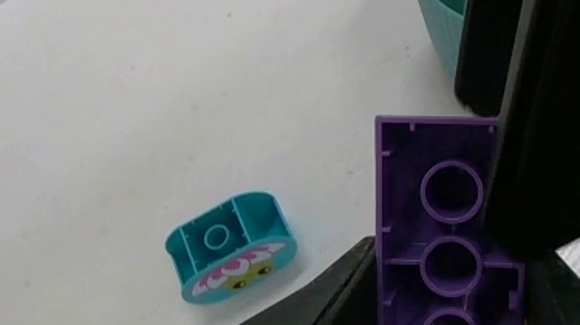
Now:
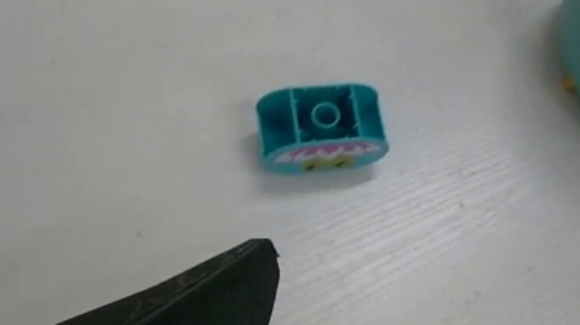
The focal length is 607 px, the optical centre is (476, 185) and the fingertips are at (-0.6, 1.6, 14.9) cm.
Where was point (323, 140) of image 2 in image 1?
[218, 260]
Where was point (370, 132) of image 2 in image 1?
[261, 234]
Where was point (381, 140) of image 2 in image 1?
[279, 236]
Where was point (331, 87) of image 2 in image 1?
[215, 209]
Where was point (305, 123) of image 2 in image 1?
[204, 250]
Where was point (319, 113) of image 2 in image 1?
[210, 238]
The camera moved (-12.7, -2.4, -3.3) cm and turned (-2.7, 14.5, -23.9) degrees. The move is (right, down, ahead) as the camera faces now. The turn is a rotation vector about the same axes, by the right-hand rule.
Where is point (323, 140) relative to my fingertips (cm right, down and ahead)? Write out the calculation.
Same point in image 1: (218, 260)
Lens distortion: small
With the camera's turn undone = (218, 260) rotated by (2.7, -14.5, 23.9) degrees = (10, 78)
Disparity in x = 10 - 323 = -313 px
Pixels from centre = 10 - 476 = -466 px
Depth = (focal length * move right - pixels from centre * move ahead) / disparity = (607 * (-12.7) - (-466) * (-3.3)) / (-313) = (-7708.9 - 1537.8) / (-313) = -9246.7 / (-313) = 29.5 cm
Right of the camera = (x - centre x) * depth / focal length = (323 - 476) * 29.5 / 607 = -7.4 cm
Down from the camera = (y - centre y) * depth / focal length = (140 - 185) * 29.5 / 607 = -2.2 cm
Offset = (right, down, depth) - fingertips = (-7.4, -2.2, 29.5) - (-0.6, 1.6, 14.9) = (-6.8, -3.8, 14.6) cm
Is that point where the fingertips would close? no
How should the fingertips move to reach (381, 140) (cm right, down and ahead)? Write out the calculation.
Same point in image 1: (279, 236)
Lens distortion: small
With the camera's turn undone = (279, 236) rotated by (2.7, -14.5, 23.9) degrees = (96, 83)
Disparity in x = 96 - 381 = -285 px
Pixels from centre = 96 - 476 = -380 px
Depth = (focal length * move right - pixels from centre * move ahead) / disparity = (607 * (-12.7) - (-380) * (-3.3)) / (-285) = (-7708.9 - 1254) / (-285) = -8962.9 / (-285) = 31.4 cm
Right of the camera = (x - centre x) * depth / focal length = (381 - 476) * 31.4 / 607 = -4.9 cm
Down from the camera = (y - centre y) * depth / focal length = (140 - 185) * 31.4 / 607 = -2.3 cm
Offset = (right, down, depth) - fingertips = (-4.9, -2.3, 31.4) - (-0.6, 1.6, 14.9) = (-4.3, -3.9, 16.5) cm
Is that point where the fingertips would close? no
